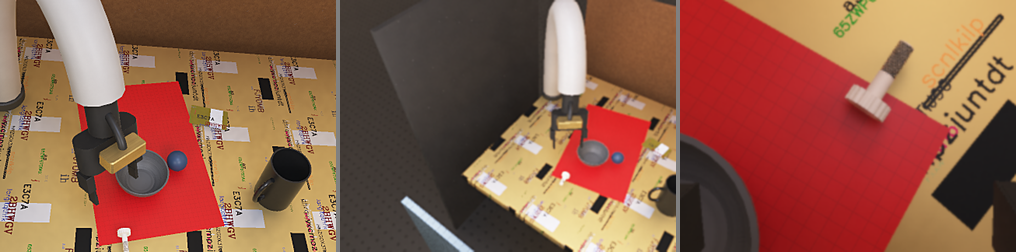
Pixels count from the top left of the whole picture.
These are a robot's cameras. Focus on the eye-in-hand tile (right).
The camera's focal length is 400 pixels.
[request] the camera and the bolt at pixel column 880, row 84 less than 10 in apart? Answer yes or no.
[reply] Yes.
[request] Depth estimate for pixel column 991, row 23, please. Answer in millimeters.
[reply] The depth is 229 mm.
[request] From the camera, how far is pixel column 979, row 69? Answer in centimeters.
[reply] About 22.7 cm.
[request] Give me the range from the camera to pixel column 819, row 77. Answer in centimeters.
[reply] Approximately 22.9 cm.
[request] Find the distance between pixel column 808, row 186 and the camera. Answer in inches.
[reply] Around 8.9 in.
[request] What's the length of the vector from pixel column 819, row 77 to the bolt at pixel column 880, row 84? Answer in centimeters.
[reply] 3.9 cm or so.
